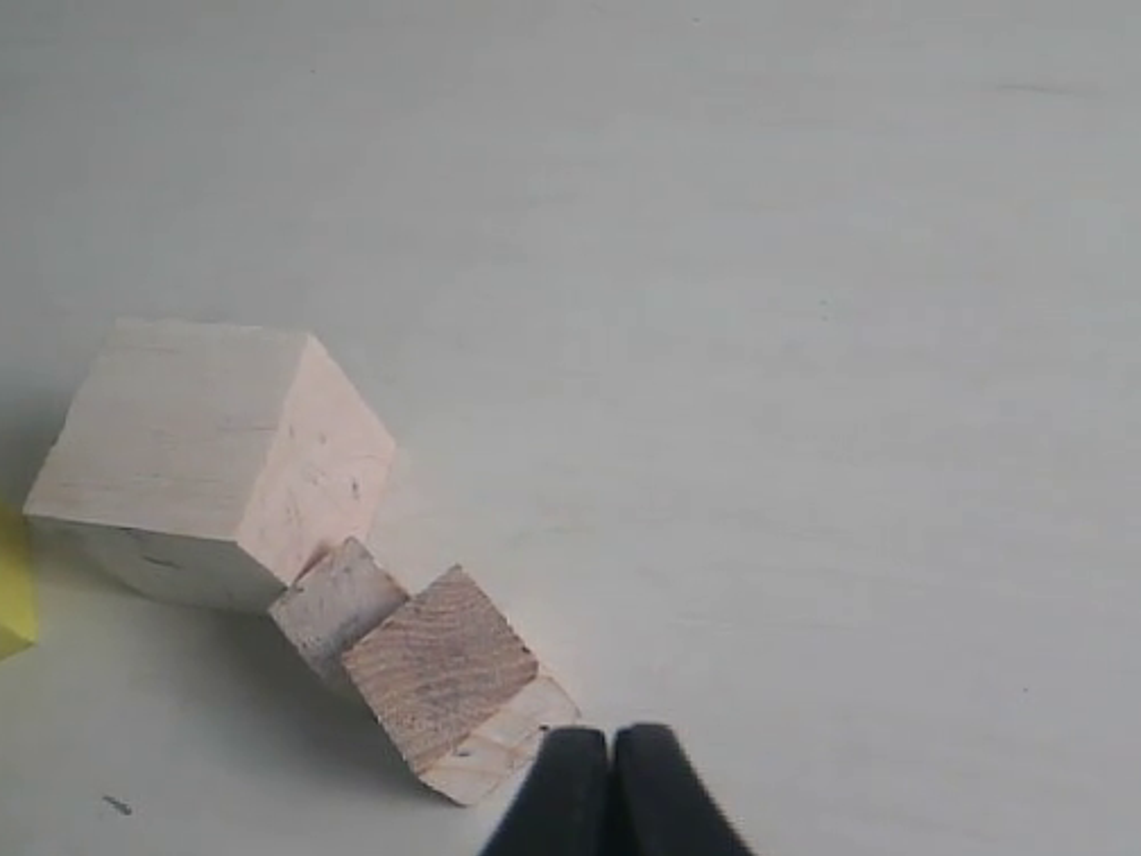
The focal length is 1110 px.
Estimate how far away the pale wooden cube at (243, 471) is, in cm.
37.9
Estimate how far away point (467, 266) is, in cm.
48.0
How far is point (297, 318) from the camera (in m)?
0.487
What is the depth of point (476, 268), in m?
0.478
